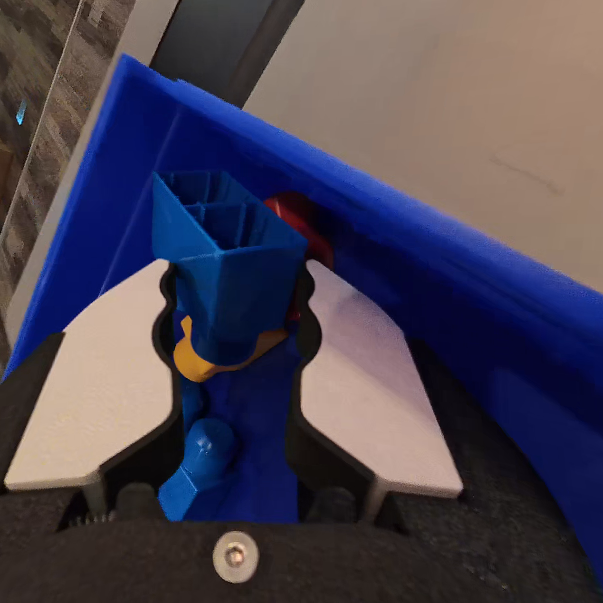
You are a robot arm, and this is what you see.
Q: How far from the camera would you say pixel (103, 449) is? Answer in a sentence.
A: Pixel (103, 449) sits 6.2 centimeters from the camera.
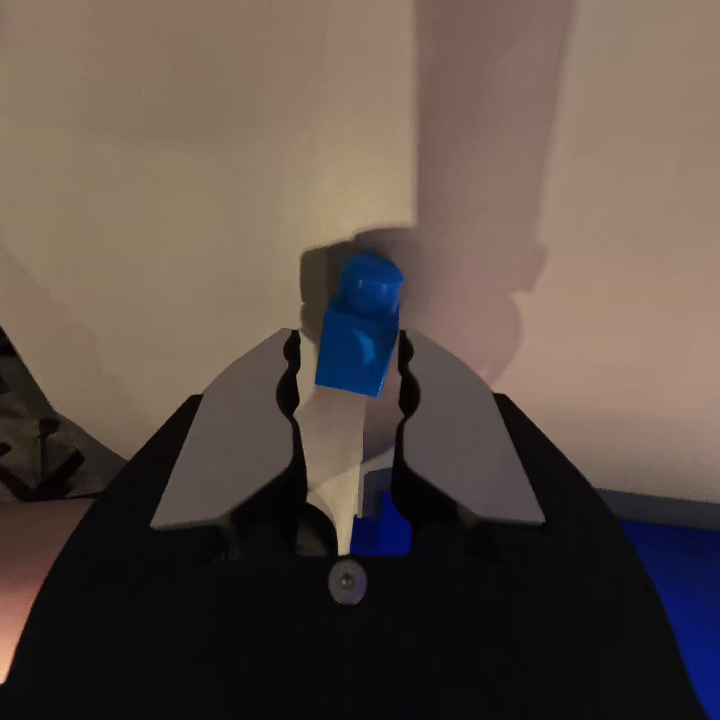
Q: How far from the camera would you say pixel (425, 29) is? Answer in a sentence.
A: Pixel (425, 29) sits 10.7 centimeters from the camera.
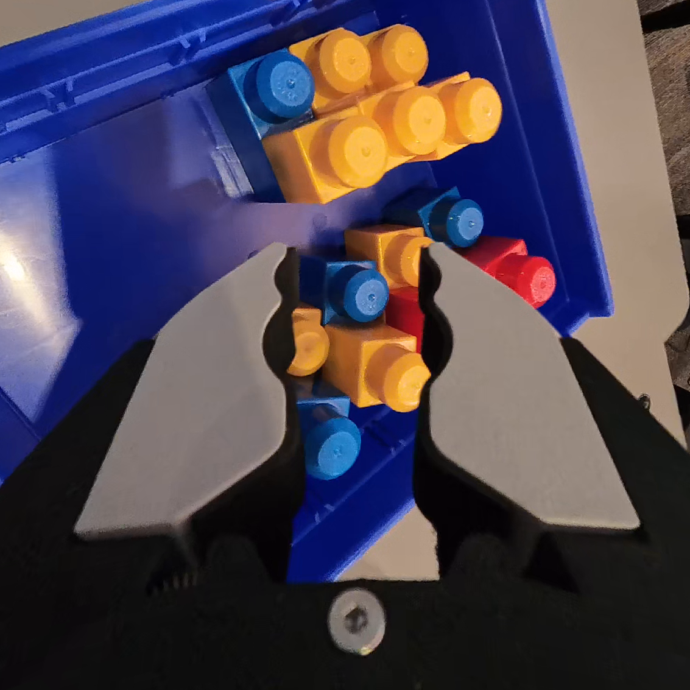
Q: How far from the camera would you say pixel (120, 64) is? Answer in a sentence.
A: Pixel (120, 64) sits 15.2 centimeters from the camera.
